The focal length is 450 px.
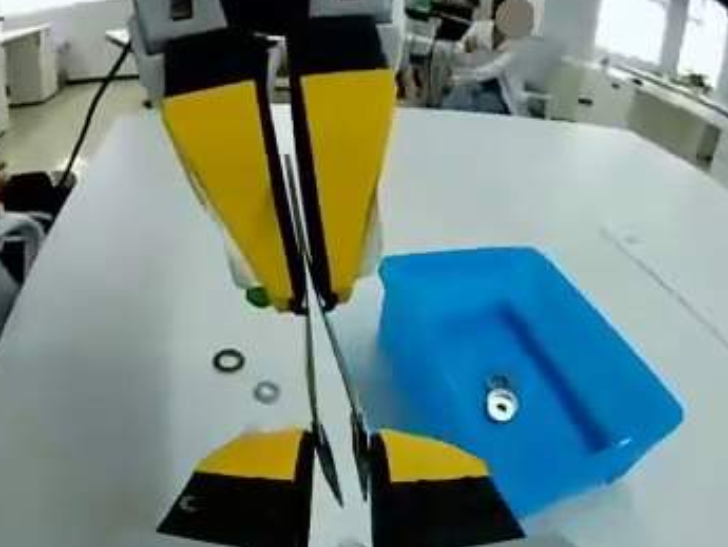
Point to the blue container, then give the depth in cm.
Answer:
[594,412], 23.9 cm

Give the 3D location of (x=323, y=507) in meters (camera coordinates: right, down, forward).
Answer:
(-0.018, 0.111, 0.189)

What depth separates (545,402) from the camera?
254 mm

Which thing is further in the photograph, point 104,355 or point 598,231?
point 598,231

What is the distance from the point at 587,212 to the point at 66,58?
183.80 inches

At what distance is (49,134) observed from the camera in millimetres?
2430

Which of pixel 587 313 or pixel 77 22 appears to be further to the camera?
pixel 77 22

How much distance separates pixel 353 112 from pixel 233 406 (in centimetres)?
19.0

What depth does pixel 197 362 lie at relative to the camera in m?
0.251

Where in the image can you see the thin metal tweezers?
[311, 347]

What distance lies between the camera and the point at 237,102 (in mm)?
86

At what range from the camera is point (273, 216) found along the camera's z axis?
0.080 metres

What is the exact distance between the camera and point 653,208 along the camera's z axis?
55.4cm

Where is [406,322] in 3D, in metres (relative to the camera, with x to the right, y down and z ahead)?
(0.023, 0.027, 0.242)

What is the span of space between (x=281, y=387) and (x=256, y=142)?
189 mm

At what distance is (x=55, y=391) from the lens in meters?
0.208

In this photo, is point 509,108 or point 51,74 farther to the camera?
point 51,74

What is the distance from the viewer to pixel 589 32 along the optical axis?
11.307ft

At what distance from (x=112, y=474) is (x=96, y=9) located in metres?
4.592
